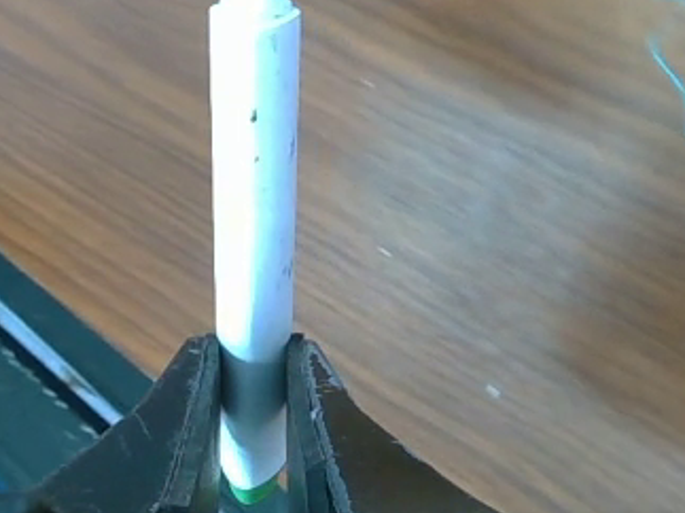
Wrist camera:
**Which of the spot at [240, 208] or the spot at [533, 75] is the shorter distance from the camera?
A. the spot at [240, 208]
B. the spot at [533, 75]**
A

**From where the camera stands, is the spot at [183, 482] or the spot at [613, 291] closer?
A. the spot at [613, 291]
B. the spot at [183, 482]**
B

**Camera-to-spot at [363, 109] range?
A. 9.5 inches
B. 13.9 inches
C. 6.5 inches**
A

**Looking at this photo, what's the depth of the spot at [68, 130]?
A. 3.8 inches
B. 6.9 inches
C. 12.3 inches
D. 22.1 inches**
C

